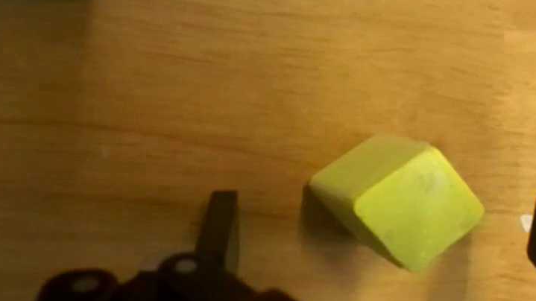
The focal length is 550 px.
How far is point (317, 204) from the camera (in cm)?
16.5
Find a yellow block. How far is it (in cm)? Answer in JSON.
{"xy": [401, 204], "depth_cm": 13.9}
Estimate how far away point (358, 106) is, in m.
0.162
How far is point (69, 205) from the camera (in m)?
0.144
